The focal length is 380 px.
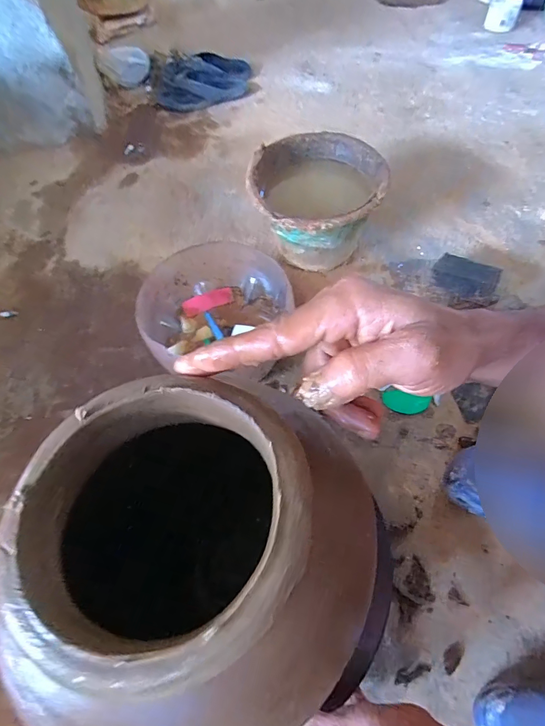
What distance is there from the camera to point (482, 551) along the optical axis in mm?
505

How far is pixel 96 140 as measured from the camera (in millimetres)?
1058

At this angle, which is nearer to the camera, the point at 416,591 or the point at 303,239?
the point at 416,591

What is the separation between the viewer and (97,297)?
2.622 feet

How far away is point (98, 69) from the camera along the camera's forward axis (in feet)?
3.79

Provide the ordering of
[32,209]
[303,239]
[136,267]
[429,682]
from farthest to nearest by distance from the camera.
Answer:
[32,209], [136,267], [303,239], [429,682]

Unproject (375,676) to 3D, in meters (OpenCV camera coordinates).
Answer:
(0.133, 0.392, 0.457)

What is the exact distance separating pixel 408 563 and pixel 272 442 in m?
0.43

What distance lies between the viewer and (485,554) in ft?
1.65

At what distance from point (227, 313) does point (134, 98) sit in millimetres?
871

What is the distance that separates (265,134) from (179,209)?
0.38m

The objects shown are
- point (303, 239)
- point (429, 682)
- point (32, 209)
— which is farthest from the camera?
point (32, 209)

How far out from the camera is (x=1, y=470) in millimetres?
627

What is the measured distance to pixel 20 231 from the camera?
0.90 meters

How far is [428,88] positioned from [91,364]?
3.830ft

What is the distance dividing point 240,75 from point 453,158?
63.8cm

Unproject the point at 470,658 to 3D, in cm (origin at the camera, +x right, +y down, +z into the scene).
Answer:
(25.2, 37.3, 44.9)

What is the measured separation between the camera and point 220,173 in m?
0.96

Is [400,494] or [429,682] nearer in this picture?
[429,682]

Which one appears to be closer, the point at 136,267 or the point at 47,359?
the point at 47,359

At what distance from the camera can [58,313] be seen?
78.5 cm

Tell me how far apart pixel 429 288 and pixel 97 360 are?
633 millimetres

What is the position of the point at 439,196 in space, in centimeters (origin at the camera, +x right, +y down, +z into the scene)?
(39.4, -38.3, 86.5)
